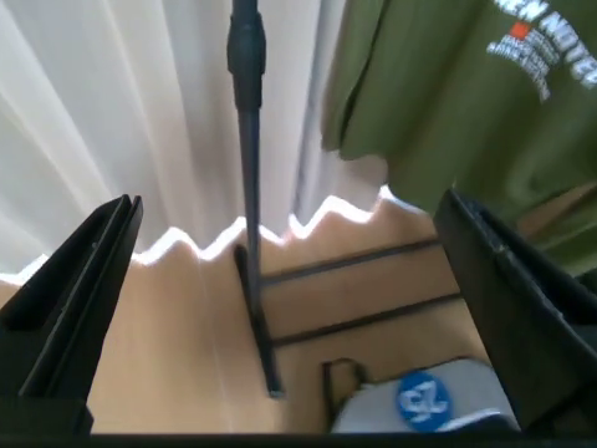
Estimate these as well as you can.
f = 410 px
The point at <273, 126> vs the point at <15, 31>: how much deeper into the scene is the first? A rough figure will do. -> 297 millimeters.
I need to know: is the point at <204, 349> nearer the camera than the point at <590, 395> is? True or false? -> False.
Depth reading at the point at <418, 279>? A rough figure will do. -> 1094 millimeters.
